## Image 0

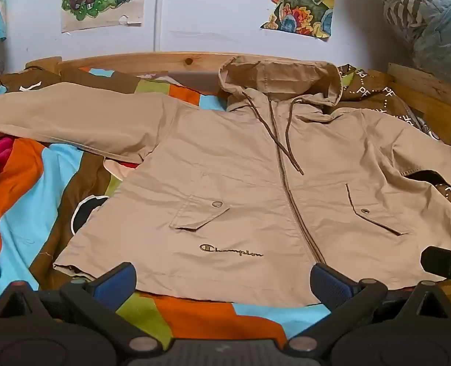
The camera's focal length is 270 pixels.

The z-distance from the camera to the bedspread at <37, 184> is 30.6 cm.
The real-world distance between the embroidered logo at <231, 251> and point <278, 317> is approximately 10.8 cm.
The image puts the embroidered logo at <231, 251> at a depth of 32.1 cm.
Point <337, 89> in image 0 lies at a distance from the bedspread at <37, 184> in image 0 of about 65.5 cm.
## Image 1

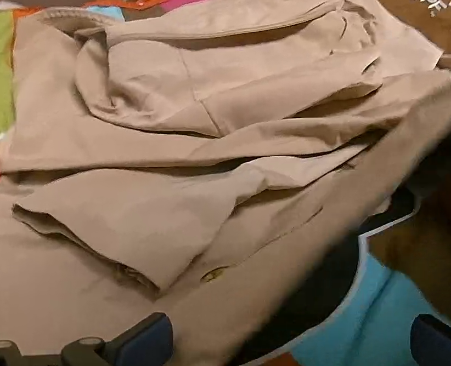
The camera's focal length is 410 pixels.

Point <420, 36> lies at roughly 42.9 cm from the camera.
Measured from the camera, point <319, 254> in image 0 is 30.5 cm away.
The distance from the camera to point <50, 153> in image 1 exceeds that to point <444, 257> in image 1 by 12.1 cm.
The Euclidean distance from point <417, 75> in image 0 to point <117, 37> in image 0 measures 90.9 cm.
